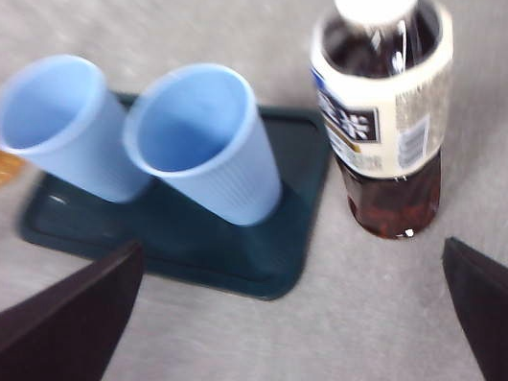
Could you tell me the width of the blue cup at (x=195, y=133)?
(a) 51 millimetres
(b) 23 millimetres
(c) 11 millimetres
(d) 110 millimetres

(d) 110 millimetres

Which has the larger depth value, the blue cup at (x=195, y=133) or the dark tea bottle?
(a) the blue cup
(b) the dark tea bottle

(a) the blue cup

what's the real distance the blue cup at (x=195, y=133) to the dark tea bottle at (x=382, y=49)
(a) 192 millimetres
(b) 752 millimetres
(c) 380 millimetres

(a) 192 millimetres

Need depth of the tray from the camera.
(a) 340 millimetres
(b) 177 millimetres

(a) 340 millimetres

